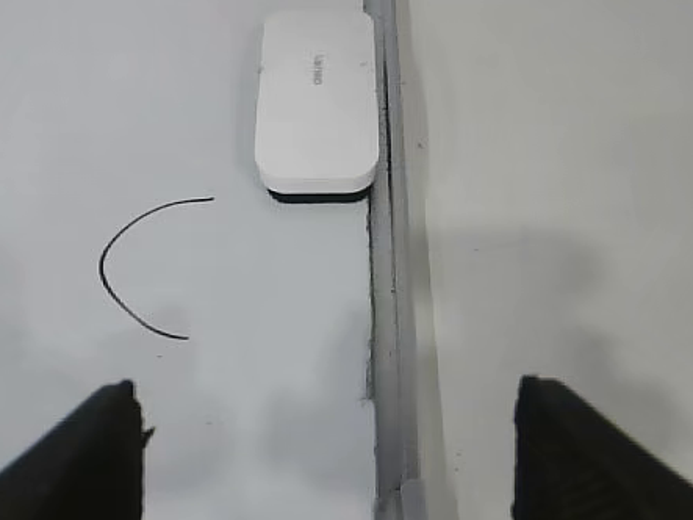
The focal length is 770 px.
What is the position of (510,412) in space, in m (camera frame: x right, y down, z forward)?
(0.070, 0.065, 0.328)

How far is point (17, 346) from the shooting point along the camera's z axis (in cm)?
33.0

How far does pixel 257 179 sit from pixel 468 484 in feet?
0.597

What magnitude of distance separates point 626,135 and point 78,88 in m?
0.303

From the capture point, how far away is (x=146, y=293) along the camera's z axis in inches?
13.72

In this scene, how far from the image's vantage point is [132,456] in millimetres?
111

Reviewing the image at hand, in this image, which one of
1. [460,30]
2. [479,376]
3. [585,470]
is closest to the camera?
[585,470]

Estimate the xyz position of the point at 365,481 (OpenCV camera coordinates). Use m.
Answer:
(0.007, 0.086, 0.299)

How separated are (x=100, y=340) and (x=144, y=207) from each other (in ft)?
0.251

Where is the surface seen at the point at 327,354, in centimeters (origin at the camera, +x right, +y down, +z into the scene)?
(-0.8, 4.1, 33.1)

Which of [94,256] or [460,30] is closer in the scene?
[94,256]

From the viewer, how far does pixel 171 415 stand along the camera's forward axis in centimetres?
31.4

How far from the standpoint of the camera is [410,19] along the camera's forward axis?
481 millimetres

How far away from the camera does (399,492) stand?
290 mm

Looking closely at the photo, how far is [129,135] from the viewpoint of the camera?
40.7 centimetres

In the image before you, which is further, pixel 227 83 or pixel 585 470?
pixel 227 83

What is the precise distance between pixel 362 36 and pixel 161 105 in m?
0.115

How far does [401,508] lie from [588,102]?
0.872 feet

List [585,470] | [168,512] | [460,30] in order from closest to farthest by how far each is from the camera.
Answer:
[585,470]
[168,512]
[460,30]

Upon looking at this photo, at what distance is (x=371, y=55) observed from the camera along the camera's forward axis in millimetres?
406

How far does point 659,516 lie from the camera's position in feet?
0.267

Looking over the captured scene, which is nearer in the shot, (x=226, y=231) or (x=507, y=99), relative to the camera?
(x=226, y=231)

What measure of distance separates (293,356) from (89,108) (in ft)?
0.627
